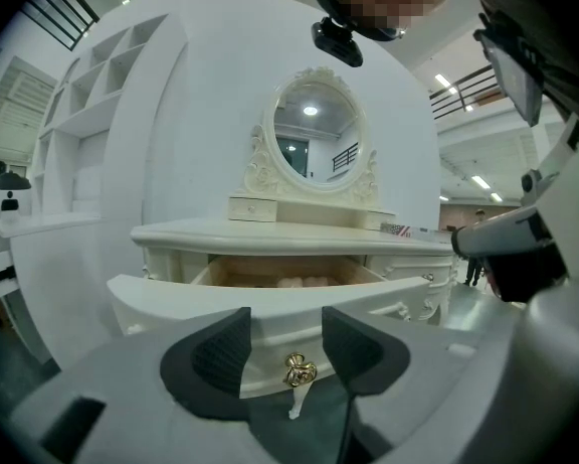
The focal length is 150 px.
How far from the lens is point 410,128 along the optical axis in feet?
2.494

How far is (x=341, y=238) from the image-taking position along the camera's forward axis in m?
0.295

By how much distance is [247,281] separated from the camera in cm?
34.0

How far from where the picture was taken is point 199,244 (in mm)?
220

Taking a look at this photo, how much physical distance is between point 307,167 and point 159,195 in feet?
2.321

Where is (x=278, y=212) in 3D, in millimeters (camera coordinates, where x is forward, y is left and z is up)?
(584, 41, 74)

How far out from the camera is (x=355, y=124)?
699 millimetres

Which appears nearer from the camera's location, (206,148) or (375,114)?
(206,148)

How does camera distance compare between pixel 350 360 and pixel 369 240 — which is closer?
pixel 350 360

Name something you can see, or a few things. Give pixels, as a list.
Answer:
- oval mirror [311, 135]
- gold knob [300, 371]

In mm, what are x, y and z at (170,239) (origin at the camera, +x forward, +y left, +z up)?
(216, 199, -11)

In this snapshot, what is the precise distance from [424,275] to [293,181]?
22.82 inches

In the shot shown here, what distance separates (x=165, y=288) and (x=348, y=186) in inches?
29.51

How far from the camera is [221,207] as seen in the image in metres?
0.627

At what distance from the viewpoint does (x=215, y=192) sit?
24.21 inches

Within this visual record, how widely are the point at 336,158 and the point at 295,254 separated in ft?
2.135

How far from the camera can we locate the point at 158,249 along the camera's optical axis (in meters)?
0.229

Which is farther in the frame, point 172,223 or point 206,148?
point 206,148
